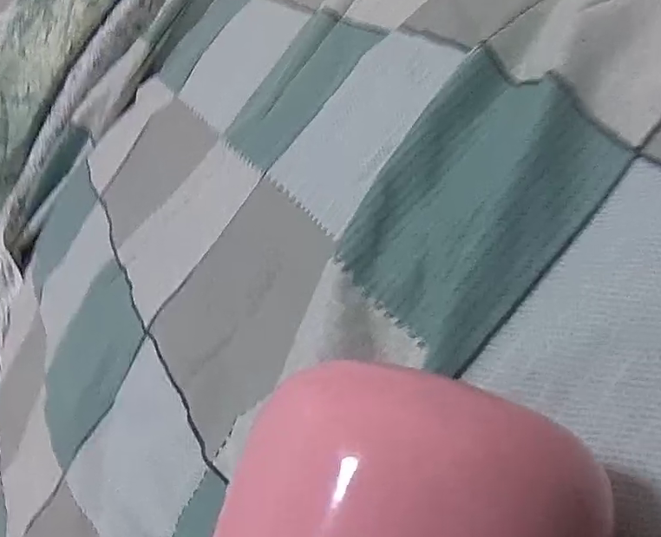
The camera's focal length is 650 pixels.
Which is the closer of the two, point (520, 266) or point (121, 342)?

Point (520, 266)

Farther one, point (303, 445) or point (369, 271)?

Point (369, 271)

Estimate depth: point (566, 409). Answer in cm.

15.5 centimeters

